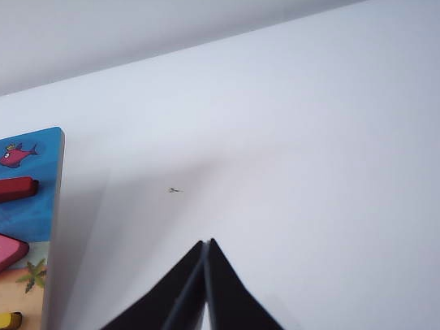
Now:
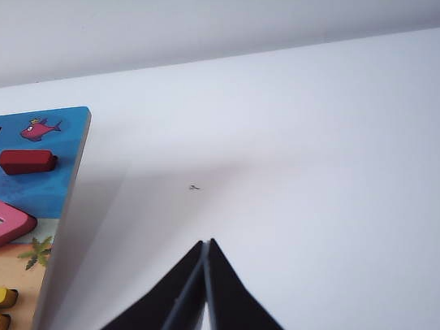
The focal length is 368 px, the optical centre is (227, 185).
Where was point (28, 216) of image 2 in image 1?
[20, 242]
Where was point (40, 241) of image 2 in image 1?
[35, 265]
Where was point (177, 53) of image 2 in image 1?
[141, 49]
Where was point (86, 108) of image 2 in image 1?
[58, 128]
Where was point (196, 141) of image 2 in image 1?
[170, 142]
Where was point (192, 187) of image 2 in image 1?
[172, 190]
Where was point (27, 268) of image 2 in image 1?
[26, 291]
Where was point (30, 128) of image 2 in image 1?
[7, 155]
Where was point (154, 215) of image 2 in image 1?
[139, 222]
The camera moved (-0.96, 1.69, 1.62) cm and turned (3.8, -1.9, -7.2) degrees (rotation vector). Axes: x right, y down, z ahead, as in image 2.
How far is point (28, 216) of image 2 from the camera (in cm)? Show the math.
Same point in image 1: (20, 242)
Lens distortion: small
Without the rotation = (20, 242) rotated by (-3.8, 1.9, 7.2) degrees = (27, 240)
Parallax in y = 240 − 216 = 24 px
Pixels from centre = 240 − 185 = 55 px
Depth = (focal length × move down − pixels from centre × move ahead) / parallax = (368 × 1.69 − 55 × 1.62) / 24 = (621.92 − 89.1) / 24 = 532.82 / 24 = 22.2 cm
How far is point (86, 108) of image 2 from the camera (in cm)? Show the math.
Same point in image 1: (58, 128)
Lens distortion: small
Without the rotation = (58, 128) rotated by (-3.8, 1.9, 7.2) degrees = (81, 134)
Parallax in y = 134 − 108 = 26 px
Pixels from centre = 134 − 185 = -51 px
Depth = (focal length × move down − pixels from centre × move ahead) / parallax = (368 × 1.69 − (-51) × 1.62) / 26 = (621.92 − (-82.62)) / 26 = 704.54 / 26 = 27.1 cm
